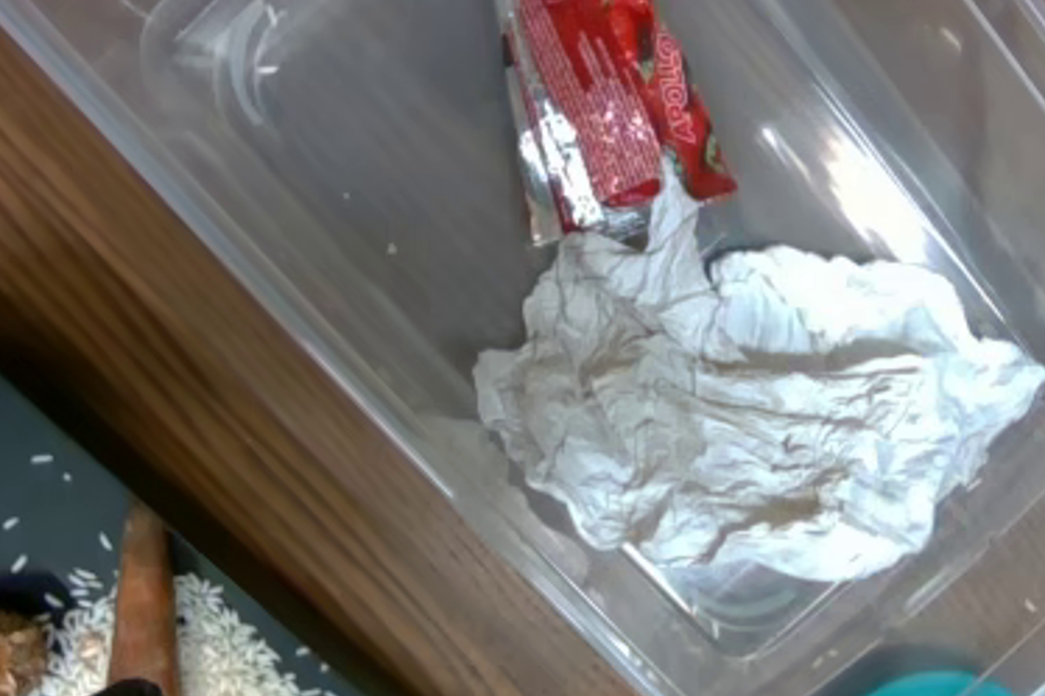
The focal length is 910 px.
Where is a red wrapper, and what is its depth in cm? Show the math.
Position in the image: (613, 113)
Edges: (512, 80), (680, 50)
Span in pixels = sqrt((680 - 512)^2 + (80 - 50)^2) = 171 px
Physical span: about 5.2 cm
Depth = focal length * physical span / span in pixels = 910 * 5.2 / 171 = 27.7 cm
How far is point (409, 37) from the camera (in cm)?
29.5
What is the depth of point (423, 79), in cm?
29.7
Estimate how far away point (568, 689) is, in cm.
33.6
